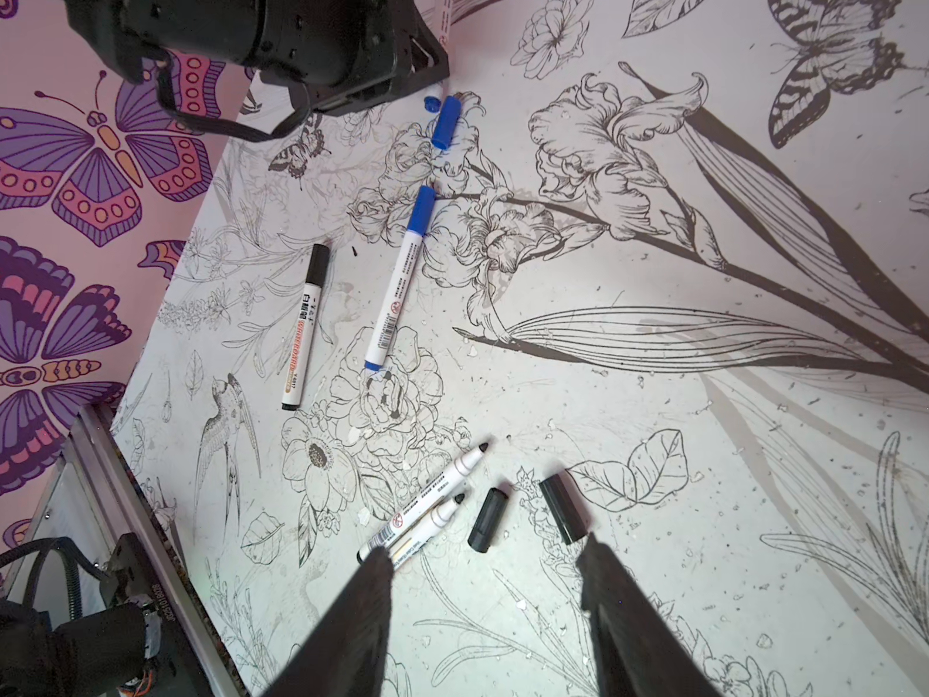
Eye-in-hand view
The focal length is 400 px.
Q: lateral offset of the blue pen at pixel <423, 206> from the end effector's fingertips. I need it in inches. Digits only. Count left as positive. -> +1.7
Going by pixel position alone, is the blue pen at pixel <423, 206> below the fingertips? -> no
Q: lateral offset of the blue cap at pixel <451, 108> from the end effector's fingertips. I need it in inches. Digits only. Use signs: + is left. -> +0.9
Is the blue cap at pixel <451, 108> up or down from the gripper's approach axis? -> up
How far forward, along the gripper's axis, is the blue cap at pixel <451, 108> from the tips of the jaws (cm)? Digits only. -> 29.0
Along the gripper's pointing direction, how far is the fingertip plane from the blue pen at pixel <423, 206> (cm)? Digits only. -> 25.1
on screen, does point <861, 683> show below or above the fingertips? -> below
